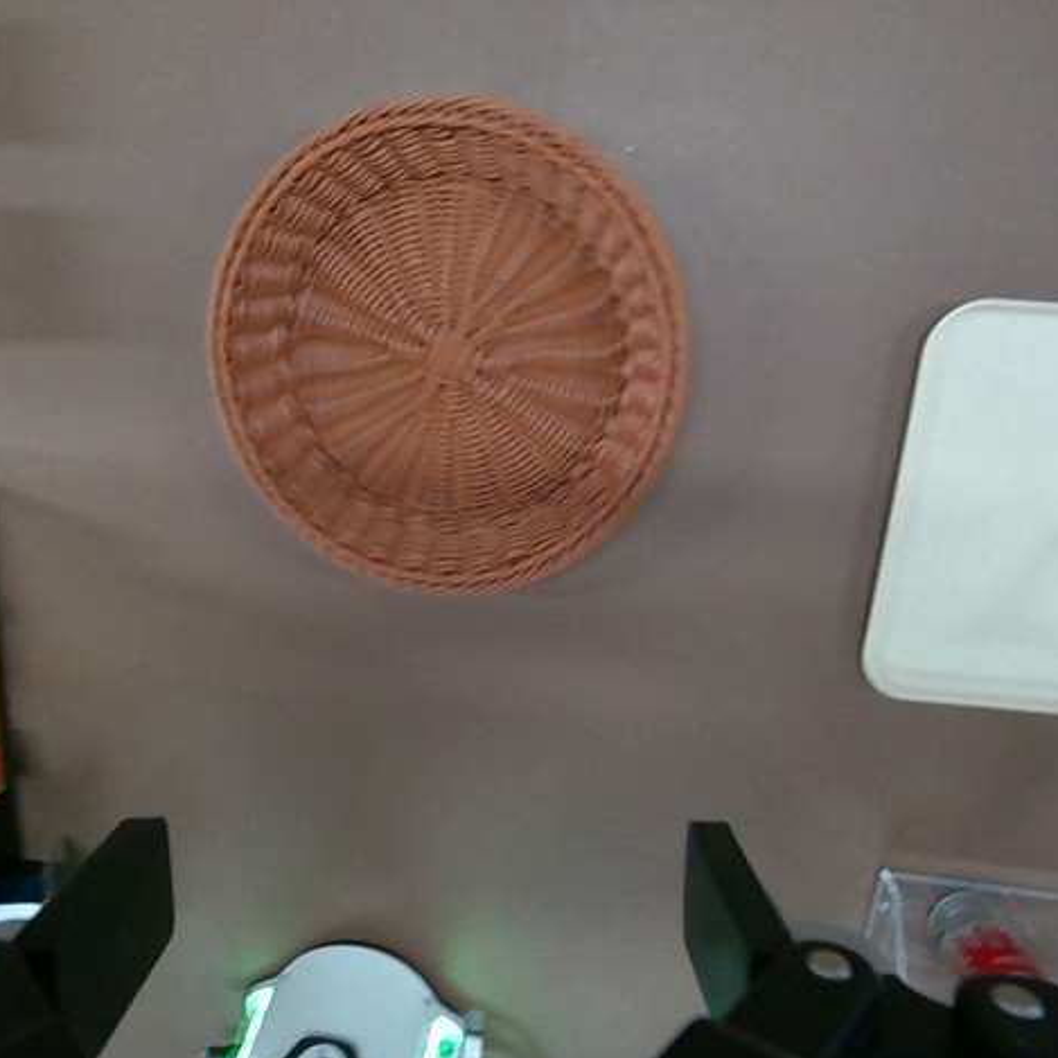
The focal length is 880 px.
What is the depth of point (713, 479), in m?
0.579
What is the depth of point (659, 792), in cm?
65.5
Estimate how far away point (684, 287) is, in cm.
54.5
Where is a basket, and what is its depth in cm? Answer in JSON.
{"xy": [447, 339], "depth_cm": 56.2}
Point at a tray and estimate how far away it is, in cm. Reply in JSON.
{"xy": [1016, 522], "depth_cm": 56.3}
